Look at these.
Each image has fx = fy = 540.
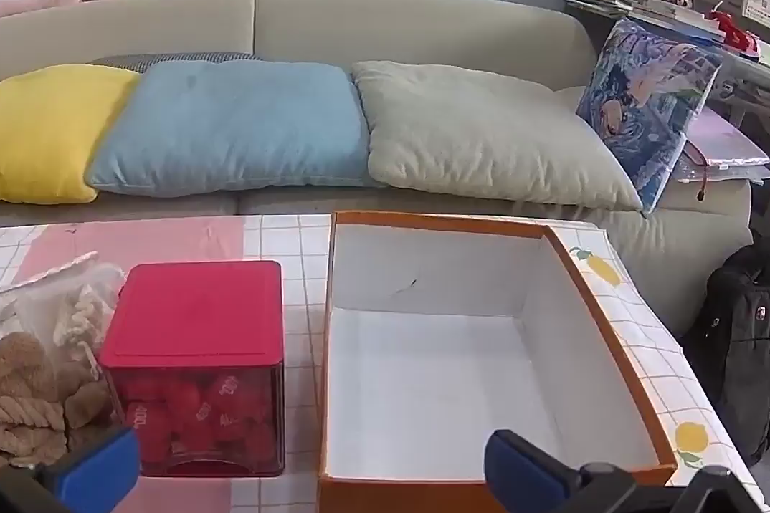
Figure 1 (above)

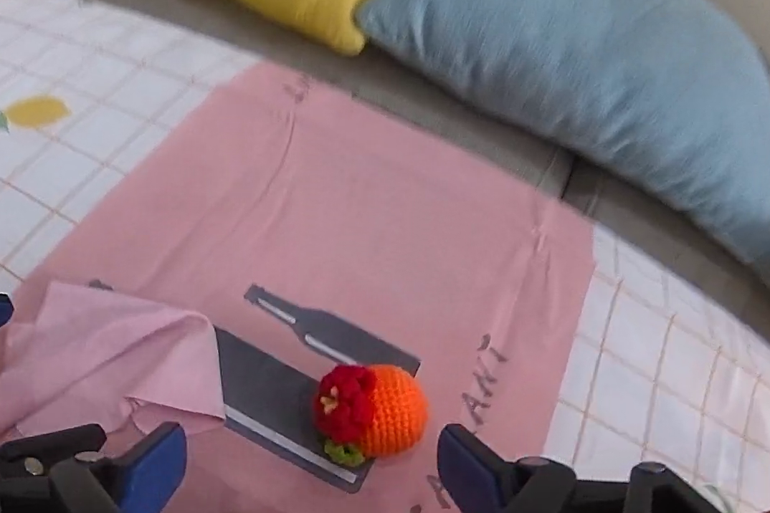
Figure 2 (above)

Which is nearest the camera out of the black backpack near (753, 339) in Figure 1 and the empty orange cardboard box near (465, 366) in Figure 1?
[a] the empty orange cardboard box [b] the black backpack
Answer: a
